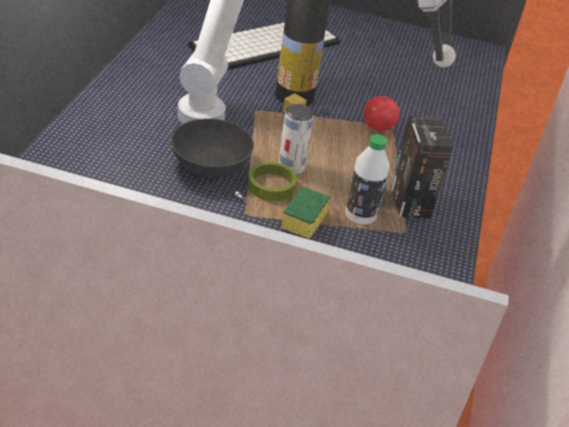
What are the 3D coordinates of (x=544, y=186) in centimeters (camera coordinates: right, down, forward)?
(63.9, -6.7, 199.0)

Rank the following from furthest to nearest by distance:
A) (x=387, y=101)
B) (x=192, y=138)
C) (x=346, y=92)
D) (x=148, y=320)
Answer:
(x=346, y=92)
(x=387, y=101)
(x=192, y=138)
(x=148, y=320)

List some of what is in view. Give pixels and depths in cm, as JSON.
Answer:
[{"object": "bottle", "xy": [368, 182], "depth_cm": 142.9}]

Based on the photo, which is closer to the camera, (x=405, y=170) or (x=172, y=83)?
(x=405, y=170)

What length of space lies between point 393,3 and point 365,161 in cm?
86.5

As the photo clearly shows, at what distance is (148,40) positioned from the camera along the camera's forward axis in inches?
75.48

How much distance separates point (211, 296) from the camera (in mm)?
1192

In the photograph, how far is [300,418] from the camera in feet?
4.288

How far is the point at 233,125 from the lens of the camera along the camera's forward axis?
5.224 feet

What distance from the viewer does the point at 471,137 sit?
1763 mm

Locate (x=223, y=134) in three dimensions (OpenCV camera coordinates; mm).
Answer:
(-121, -156, 1604)

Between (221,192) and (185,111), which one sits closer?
(221,192)

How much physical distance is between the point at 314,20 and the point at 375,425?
818mm

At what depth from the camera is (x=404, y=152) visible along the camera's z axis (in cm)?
149.8

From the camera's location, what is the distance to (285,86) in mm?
1748

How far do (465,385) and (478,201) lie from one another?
523 millimetres

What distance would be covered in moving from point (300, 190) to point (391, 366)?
16.53 inches

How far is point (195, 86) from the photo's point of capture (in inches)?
63.07
